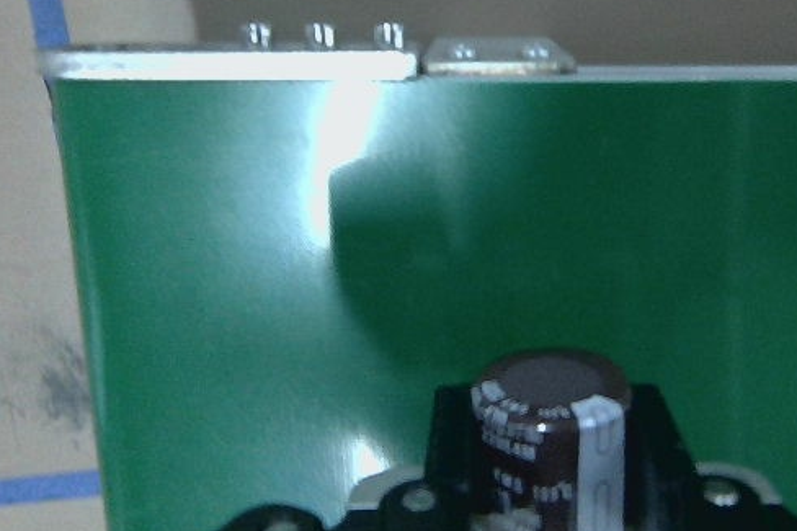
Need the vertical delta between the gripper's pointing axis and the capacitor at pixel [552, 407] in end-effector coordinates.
up: 14 mm
